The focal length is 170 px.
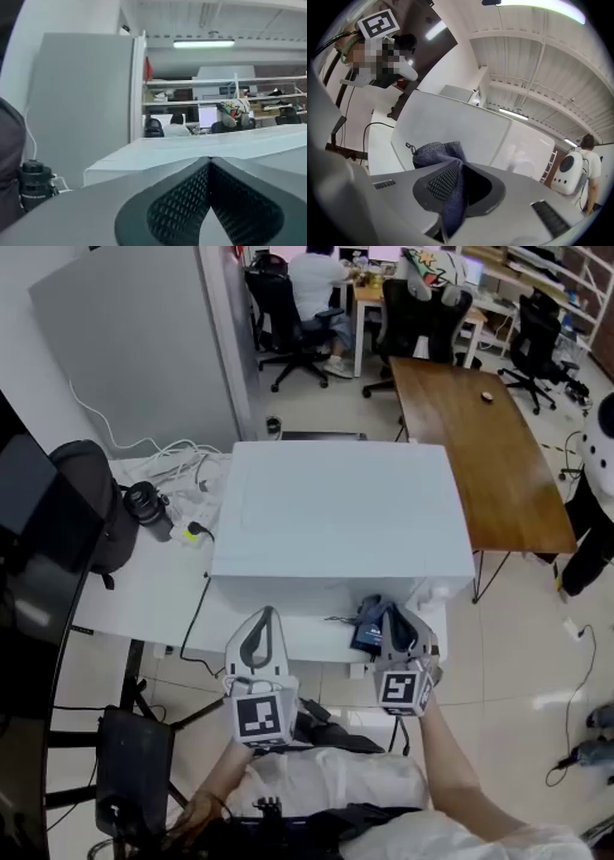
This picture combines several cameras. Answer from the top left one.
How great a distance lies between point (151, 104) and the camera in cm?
345.1

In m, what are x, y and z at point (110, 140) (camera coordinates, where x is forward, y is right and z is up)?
(0.820, -0.193, -0.081)

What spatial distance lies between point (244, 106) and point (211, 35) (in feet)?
6.125

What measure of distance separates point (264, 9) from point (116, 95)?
3.009 metres

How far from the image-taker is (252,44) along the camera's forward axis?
320.0cm

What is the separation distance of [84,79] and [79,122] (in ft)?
0.648

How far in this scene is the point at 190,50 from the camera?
3641 millimetres

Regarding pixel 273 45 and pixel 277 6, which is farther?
pixel 273 45

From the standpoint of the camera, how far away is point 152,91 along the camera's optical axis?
3695 mm

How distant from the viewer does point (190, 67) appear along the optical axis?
395.3cm

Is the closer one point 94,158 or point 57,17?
point 94,158

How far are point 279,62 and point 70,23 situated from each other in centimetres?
453.5

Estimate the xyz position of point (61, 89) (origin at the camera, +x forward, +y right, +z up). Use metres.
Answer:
(0.811, -0.446, 0.135)

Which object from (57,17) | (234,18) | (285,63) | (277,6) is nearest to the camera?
(57,17)

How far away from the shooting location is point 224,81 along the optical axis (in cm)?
323.5

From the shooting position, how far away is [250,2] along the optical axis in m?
1.760

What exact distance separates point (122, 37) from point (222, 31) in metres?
3.087

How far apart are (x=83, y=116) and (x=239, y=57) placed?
3846 mm

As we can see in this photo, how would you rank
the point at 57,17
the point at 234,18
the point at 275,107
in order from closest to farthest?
1. the point at 57,17
2. the point at 234,18
3. the point at 275,107

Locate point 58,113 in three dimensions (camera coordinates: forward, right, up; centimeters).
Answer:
(81.2, -44.4, 2.6)

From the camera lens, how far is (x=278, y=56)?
3.263 metres

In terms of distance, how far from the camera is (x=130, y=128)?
2.694ft

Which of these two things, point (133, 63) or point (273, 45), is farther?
point (273, 45)
